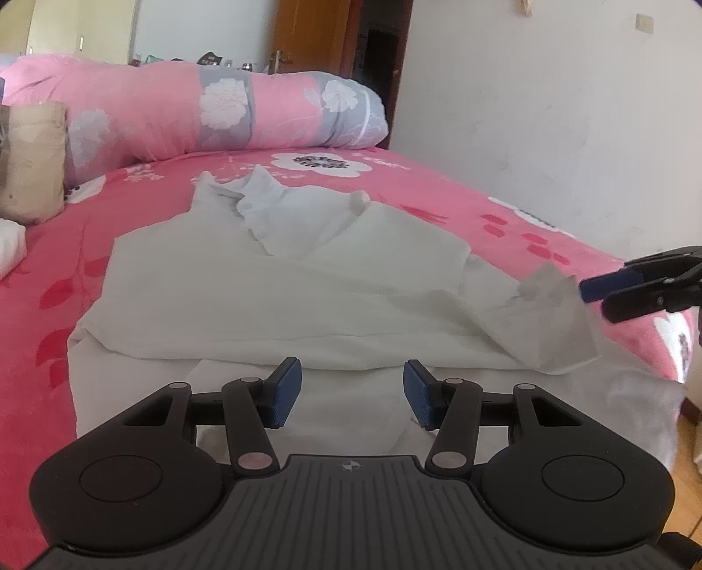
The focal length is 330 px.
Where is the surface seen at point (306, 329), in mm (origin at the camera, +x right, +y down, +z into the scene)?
(-32, 28, 226)

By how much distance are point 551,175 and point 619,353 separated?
4.191ft

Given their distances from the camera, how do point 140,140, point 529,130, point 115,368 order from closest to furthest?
point 115,368 < point 140,140 < point 529,130

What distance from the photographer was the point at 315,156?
2.546ft

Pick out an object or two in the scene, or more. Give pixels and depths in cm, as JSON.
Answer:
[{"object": "bed", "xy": [439, 206], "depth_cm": 57.5}, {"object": "white shirt", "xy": [281, 281], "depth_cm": 27.4}]

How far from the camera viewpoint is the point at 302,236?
35.5 centimetres

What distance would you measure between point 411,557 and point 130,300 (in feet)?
0.86

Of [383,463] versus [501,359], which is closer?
[383,463]

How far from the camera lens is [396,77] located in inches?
71.94

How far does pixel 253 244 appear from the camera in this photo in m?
0.33

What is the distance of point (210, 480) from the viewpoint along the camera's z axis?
2.02 inches

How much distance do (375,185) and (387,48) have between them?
7.991ft

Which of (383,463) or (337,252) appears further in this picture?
(337,252)

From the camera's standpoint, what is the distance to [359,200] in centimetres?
46.7

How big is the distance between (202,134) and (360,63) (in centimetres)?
256.9

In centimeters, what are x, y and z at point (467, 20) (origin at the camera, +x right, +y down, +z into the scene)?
(62.5, -145.2, 124.9)

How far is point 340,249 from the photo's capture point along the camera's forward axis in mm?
336

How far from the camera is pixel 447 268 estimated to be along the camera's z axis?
0.34 m
